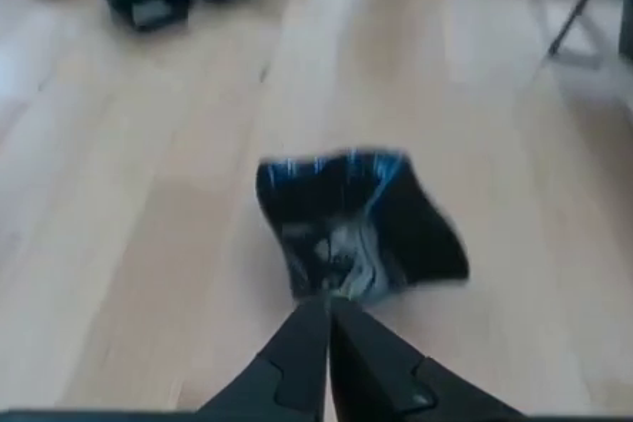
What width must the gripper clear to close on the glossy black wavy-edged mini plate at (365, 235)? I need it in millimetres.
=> 80
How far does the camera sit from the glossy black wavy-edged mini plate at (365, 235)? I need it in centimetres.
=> 23.9
